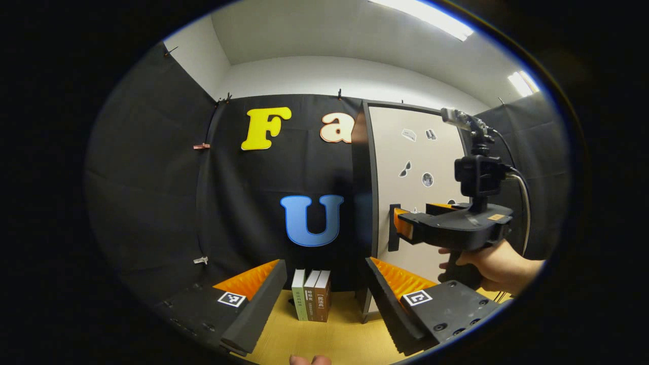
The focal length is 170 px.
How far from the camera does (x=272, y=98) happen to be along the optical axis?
906 millimetres

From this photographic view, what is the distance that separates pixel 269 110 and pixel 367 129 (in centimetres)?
72.1

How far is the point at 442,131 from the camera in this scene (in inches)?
17.27

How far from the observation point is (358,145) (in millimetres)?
614

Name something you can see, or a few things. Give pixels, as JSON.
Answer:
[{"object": "dark handle", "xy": [394, 228]}, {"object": "wooden table", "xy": [335, 339]}]

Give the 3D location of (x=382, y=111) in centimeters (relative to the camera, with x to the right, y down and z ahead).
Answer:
(19.5, -27.3, 46.2)

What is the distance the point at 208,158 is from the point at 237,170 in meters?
0.201

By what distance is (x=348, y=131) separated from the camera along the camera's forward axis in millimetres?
920

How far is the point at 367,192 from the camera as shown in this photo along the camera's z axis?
0.488m

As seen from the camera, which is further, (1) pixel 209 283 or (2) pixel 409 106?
(1) pixel 209 283

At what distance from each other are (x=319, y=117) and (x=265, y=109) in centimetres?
35.3

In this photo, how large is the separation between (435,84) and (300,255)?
211.1 centimetres

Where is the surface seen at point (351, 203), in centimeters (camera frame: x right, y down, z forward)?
(15.3, 12.0, 87.2)

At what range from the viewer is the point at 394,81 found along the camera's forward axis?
104.2cm

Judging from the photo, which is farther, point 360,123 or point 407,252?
point 360,123

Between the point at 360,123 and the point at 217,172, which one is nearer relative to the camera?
the point at 360,123

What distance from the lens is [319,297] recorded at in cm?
44.3

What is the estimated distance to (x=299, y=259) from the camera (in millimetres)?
795
